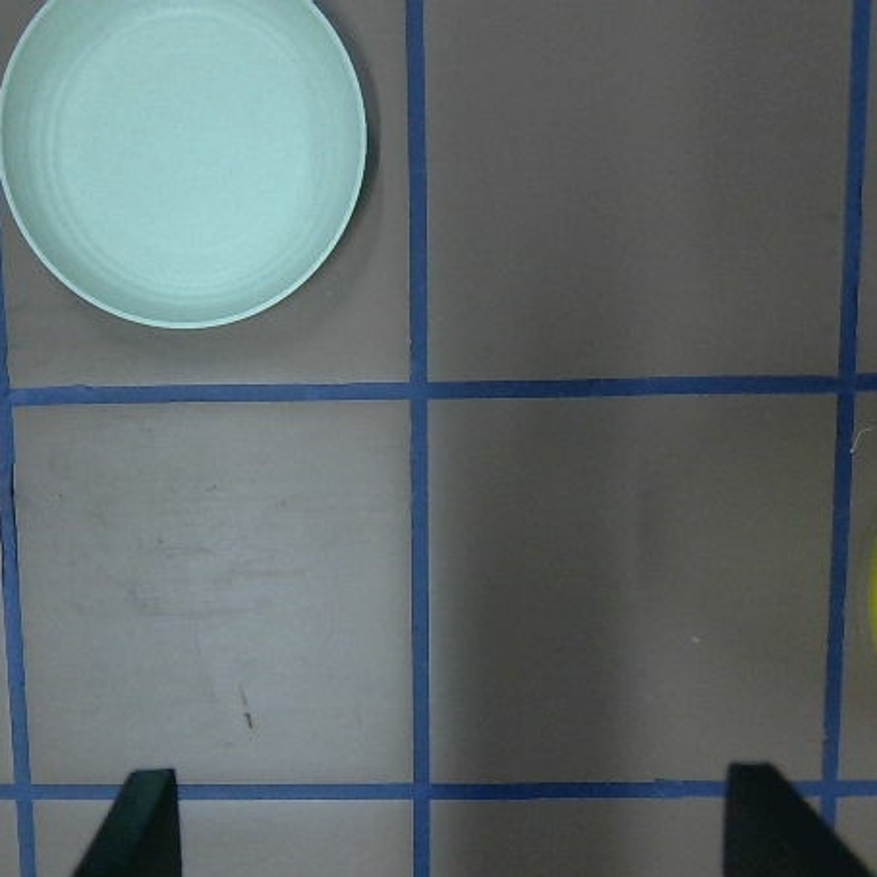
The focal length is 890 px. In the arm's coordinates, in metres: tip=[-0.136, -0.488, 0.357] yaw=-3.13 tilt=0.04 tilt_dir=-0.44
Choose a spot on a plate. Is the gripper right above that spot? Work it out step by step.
Plate: at (184, 136)
Going straight down, the gripper lands at: (419, 510)
Error right in the picture ≈ -0.129 m
Error up in the picture ≈ 0.213 m
Picture right, in the arm's axes = (cos(yaw), sin(yaw)) = (cos(-3.13), sin(-3.13)) = (-1.000, -0.012)
Picture up, in the arm's axes = (-sin(yaw), cos(yaw)) = (0.012, -1.000)
Move = error right × picture right + error up × picture up = -0.129 × (-1.000, -0.012) + 0.213 × (0.012, -1.000) = (0.132, -0.211) m
Target = tip + move = (-0.136, -0.488) + (0.132, -0.211) = (-0.004, -0.699) m
Distance to move = √(0.132² + (-0.211)²) = 0.249 m
Lined up (within 0.02 m)? 0.249 ≥ 0.02, so no
